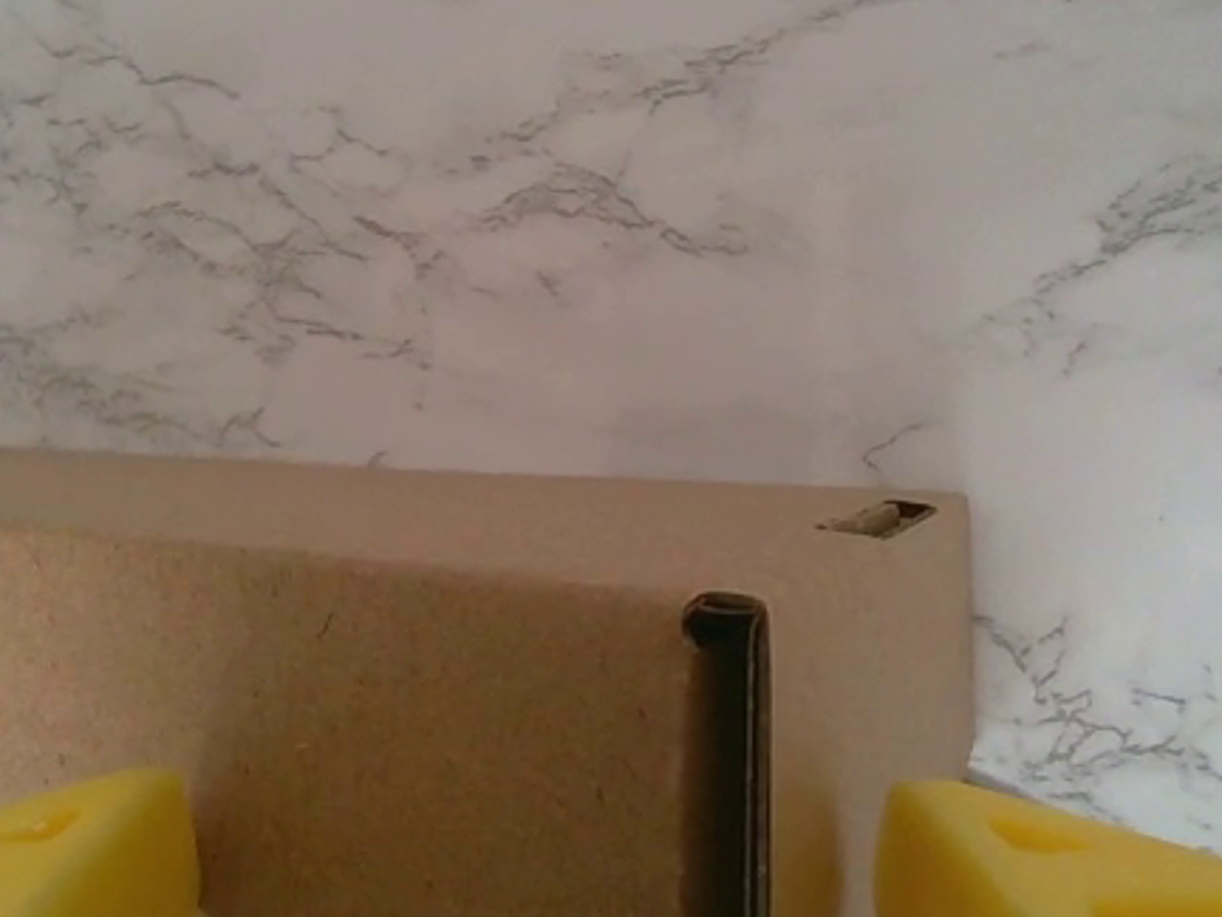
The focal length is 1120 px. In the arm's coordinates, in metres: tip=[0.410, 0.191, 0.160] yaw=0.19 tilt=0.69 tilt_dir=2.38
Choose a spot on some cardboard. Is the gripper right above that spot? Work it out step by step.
Cardboard: pixel (476, 714)
Where the gripper would land: (535, 829)
Gap right in the image ≈ 0.001 m
Gap up in the image ≈ 0.012 m
Image right, in the arm's axes = (cos(yaw), sin(yaw)) = (cos(0.19), sin(0.19)) = (0.982, 0.189)
Image up, in the arm's axes = (-sin(yaw), cos(yaw)) = (-0.189, 0.982)
Move = gap right × image right + gap up × image up = 0.001 × (0.982, 0.189) + 0.012 × (-0.189, 0.982) = (-0.001, 0.012) m
New position = tip + move = (0.410, 0.191) + (-0.001, 0.012) = (0.409, 0.203) m
Distance to move = √((-0.001)² + 0.012²) = 0.012 m
Lined up (within 0.02 m)? 0.012 < 0.02, so yes
